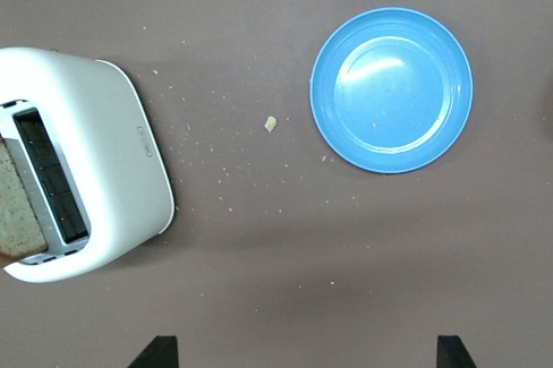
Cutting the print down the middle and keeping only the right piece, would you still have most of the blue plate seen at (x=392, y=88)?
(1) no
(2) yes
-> (2) yes
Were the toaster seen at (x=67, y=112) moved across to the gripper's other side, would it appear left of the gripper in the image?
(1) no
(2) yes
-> (1) no
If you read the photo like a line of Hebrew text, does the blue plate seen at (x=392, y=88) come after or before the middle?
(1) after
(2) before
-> (2) before
